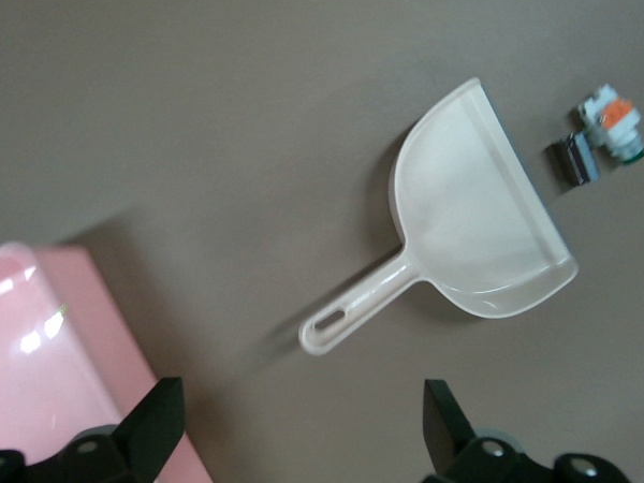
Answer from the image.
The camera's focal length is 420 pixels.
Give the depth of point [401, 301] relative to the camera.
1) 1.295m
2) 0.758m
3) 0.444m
3) 0.444m
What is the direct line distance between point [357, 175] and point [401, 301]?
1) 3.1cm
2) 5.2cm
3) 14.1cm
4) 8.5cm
3) 14.1cm
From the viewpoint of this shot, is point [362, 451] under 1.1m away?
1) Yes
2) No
1) Yes
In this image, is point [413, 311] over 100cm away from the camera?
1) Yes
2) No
2) No
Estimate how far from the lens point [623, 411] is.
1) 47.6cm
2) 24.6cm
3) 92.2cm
1) 47.6cm
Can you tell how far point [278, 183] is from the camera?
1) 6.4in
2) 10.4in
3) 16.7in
3) 16.7in
